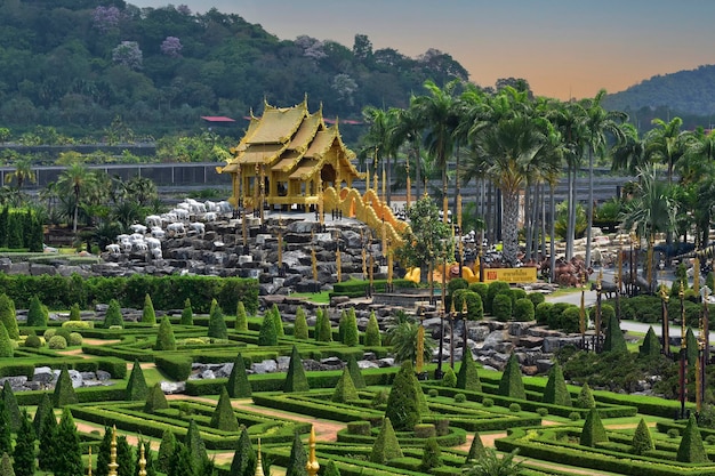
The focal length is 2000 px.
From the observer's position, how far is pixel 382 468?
2514 inches

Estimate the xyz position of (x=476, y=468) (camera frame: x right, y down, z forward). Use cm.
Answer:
(350, 677, 5859)

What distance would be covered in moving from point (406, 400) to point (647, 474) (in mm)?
11234

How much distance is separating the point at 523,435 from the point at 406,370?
17.7 ft

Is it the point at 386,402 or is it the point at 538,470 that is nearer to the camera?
the point at 538,470

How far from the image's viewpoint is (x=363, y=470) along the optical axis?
62625mm

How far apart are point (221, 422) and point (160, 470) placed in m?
7.80

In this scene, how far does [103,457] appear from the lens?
5953 cm

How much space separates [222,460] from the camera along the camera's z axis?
6594 cm

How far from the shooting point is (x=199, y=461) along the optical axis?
6122cm

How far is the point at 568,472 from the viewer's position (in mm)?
65062

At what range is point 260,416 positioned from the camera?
7425 centimetres

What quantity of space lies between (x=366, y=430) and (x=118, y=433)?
29.3 feet

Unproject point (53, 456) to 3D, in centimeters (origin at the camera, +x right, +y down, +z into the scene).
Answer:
(-966, 692, 6338)

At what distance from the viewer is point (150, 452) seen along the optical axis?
59125 mm

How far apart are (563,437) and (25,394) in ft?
70.1

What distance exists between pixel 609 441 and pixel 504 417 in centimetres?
607

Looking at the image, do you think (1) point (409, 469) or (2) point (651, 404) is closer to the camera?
(1) point (409, 469)

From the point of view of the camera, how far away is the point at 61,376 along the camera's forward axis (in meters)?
77.2

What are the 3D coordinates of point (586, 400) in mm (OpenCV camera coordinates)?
(9072, 6425, 79125)

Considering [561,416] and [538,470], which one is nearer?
[538,470]
